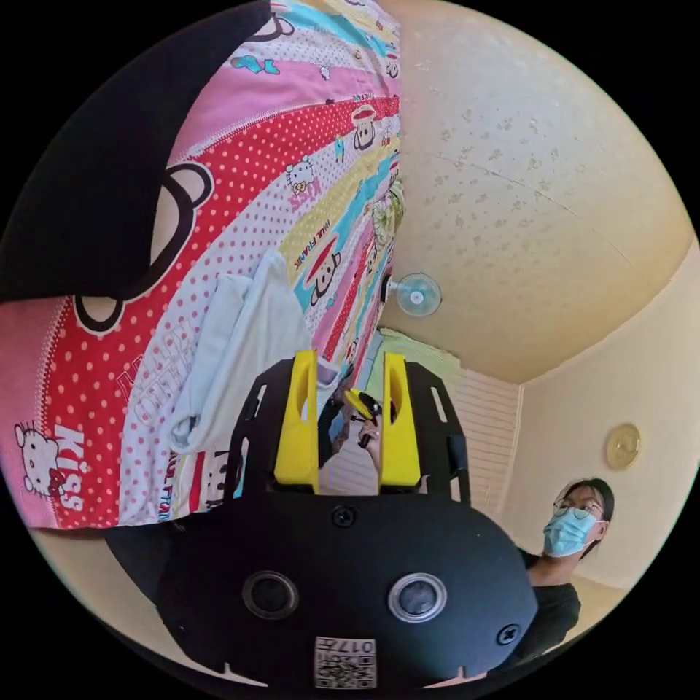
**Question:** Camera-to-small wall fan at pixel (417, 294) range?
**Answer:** 1.44 metres

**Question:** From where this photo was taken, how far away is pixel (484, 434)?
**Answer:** 2.35 metres

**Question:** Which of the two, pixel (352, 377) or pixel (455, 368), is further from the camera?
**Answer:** pixel (455, 368)

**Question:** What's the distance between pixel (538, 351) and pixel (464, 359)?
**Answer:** 0.96 metres

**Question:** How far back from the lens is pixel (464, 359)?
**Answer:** 2.49 metres

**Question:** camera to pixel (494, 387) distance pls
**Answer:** 2.57 metres

